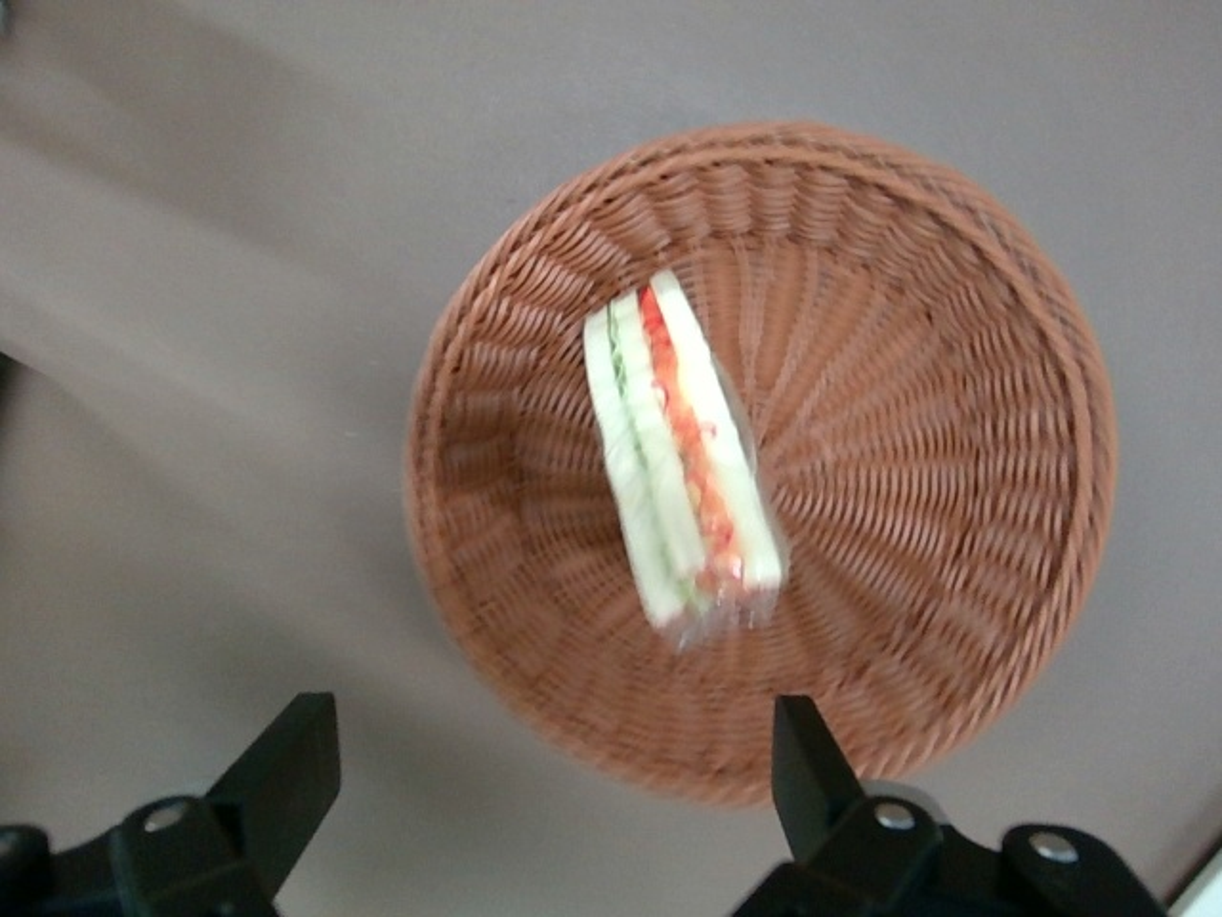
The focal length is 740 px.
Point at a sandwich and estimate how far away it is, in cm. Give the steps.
Location: (678, 459)
Opposite edges: (607, 477), (745, 438)
Size in pixels = √((745 − 607)² + (477 − 438)²) = 143 px
Actual size ≈ 5.3 cm
Distance = focal length × actual size / size in pixels = 740 × 5.3 / 143 = 27.4 cm
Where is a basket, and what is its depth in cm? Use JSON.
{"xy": [917, 631], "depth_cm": 34.6}
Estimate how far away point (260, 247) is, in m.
0.356
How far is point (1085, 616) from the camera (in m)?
0.361
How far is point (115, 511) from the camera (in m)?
0.389
